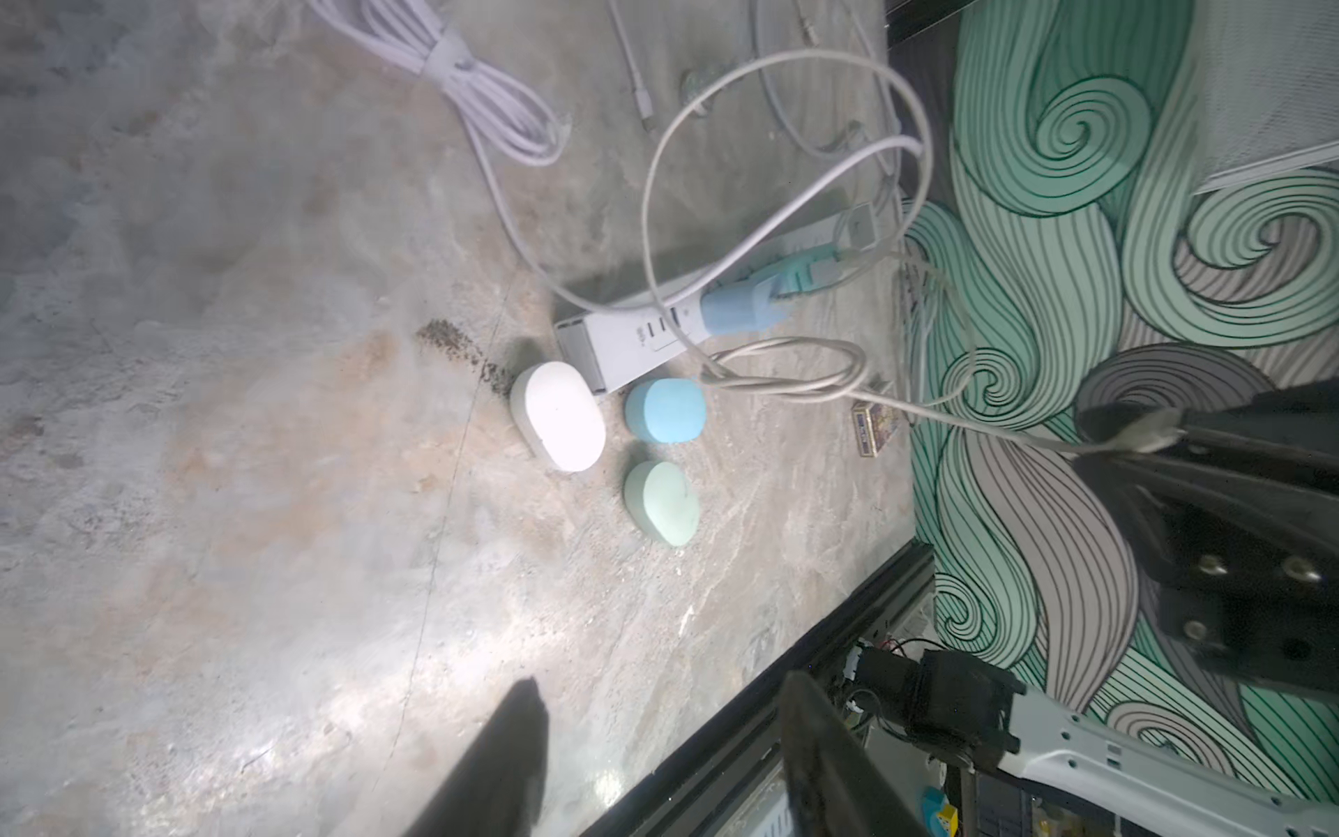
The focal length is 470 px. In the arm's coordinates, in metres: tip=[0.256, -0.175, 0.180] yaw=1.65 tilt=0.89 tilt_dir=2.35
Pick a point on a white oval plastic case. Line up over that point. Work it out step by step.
White oval plastic case: at (558, 417)
Spot straight below the gripper: (407, 557)
Gap right in the image ≈ 0.064 m
Gap up in the image ≈ 0.064 m
Image right, in the arm's axes = (cos(yaw), sin(yaw)) = (cos(1.65), sin(1.65)) = (-0.079, 0.997)
Image up, in the arm's axes = (-sin(yaw), cos(yaw)) = (-0.997, -0.079)
Move = gap right · image right + gap up · image up = 0.064 · (-0.079, 0.997) + 0.064 · (-0.997, -0.079) = (-0.069, 0.059) m
New position = tip + move = (0.256, -0.175) + (-0.069, 0.059) = (0.187, -0.116) m
Length of the move = √((-0.069)² + 0.059²) = 0.091 m
Lined up already (within 0.02 m)? 0.091 ≥ 0.02, so no
